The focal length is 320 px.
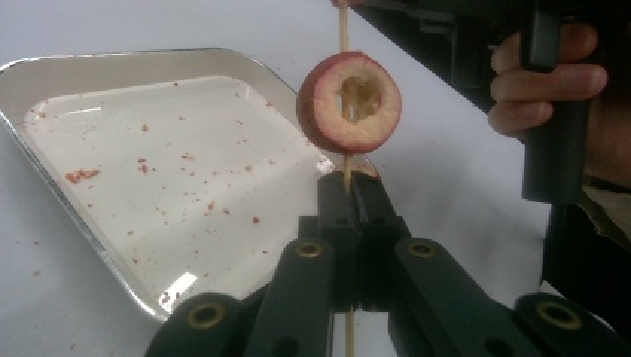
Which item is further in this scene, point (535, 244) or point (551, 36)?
point (535, 244)

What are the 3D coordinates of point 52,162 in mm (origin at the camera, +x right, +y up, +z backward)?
(-107, 7, -131)

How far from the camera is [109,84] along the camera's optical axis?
169 millimetres

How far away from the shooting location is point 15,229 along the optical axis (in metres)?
0.112

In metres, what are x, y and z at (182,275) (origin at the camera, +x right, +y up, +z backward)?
(-0.052, -0.038, -0.124)

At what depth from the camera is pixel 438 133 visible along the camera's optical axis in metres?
0.340

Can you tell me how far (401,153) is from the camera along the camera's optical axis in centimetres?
27.3

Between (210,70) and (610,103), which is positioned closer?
(610,103)

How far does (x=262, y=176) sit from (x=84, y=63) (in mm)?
103

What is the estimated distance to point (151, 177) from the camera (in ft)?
0.479

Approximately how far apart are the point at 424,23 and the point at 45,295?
0.630 ft

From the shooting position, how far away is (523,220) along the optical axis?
296mm

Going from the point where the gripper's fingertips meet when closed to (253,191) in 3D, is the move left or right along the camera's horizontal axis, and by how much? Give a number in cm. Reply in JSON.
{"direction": "left", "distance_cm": 4.2}

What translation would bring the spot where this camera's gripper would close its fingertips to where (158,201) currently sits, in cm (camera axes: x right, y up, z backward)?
(-7.8, -0.2, -2.7)

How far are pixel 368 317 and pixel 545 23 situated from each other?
142 millimetres

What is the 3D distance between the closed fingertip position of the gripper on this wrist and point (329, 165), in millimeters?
102

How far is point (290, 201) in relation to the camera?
176mm

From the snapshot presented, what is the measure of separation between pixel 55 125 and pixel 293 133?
12.7 centimetres

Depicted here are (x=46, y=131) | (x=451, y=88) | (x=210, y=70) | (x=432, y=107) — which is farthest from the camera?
(x=451, y=88)

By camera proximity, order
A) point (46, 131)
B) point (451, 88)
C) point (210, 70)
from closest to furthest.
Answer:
1. point (46, 131)
2. point (210, 70)
3. point (451, 88)

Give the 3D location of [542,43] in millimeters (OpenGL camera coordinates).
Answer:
(83, 50, -118)

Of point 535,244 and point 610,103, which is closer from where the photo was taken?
point 610,103

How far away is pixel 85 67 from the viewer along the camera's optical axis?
6.20 inches

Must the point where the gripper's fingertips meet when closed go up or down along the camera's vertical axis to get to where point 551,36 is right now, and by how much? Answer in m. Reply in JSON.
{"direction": "up", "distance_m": 0.060}

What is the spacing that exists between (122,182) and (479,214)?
0.255m

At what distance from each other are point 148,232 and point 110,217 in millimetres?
15

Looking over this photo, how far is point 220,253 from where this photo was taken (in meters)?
0.137
